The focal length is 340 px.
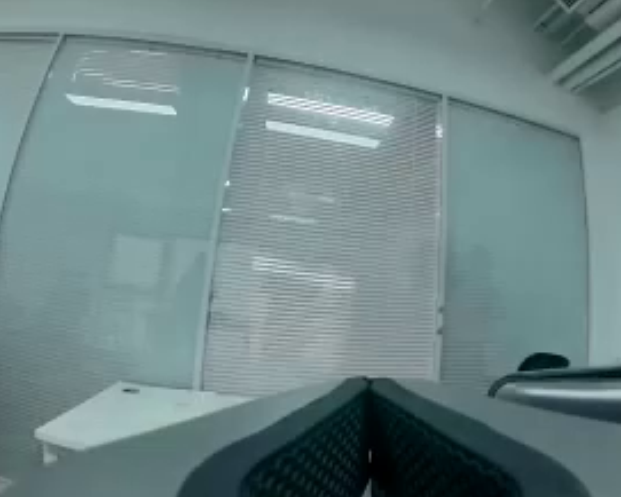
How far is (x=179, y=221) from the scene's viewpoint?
1501mm

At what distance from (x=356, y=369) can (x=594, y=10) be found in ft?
7.781

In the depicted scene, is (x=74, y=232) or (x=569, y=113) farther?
(x=569, y=113)

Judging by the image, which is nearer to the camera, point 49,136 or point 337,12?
point 49,136

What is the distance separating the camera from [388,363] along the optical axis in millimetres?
1532

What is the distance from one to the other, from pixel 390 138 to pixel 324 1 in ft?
2.987

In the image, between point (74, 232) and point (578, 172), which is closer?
point (74, 232)

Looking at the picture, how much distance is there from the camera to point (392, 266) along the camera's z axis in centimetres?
158.1

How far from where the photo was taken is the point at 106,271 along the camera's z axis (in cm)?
144.0

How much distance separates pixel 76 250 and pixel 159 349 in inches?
22.20

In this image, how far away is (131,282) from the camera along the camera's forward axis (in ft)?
4.755

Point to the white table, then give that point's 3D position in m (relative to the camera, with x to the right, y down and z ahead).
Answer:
[122,417], at (-0.604, 0.542, 1.016)

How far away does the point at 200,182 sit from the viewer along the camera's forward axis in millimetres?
1526

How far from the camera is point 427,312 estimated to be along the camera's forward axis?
1.573 metres

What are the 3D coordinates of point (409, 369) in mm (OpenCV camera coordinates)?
(446, 575, 1537)

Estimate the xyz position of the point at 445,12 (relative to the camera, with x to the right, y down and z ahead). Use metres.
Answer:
(0.814, -1.480, 1.760)

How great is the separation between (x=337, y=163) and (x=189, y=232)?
2.455 feet

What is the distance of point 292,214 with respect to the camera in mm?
1561
